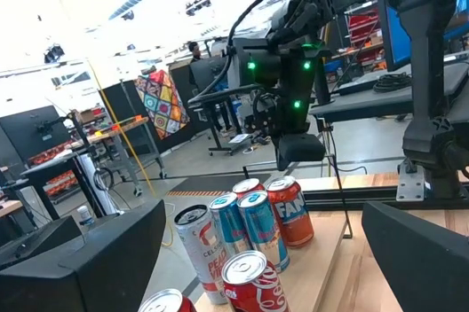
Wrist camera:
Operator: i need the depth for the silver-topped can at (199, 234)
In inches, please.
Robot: 16.3 in
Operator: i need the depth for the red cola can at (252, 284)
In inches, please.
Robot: 12.0 in
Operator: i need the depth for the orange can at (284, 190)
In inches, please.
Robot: 19.6 in
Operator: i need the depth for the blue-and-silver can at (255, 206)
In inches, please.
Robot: 17.6 in
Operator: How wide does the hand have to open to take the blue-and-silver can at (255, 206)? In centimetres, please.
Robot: 4.9 cm
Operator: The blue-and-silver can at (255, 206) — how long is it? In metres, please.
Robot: 0.139 m
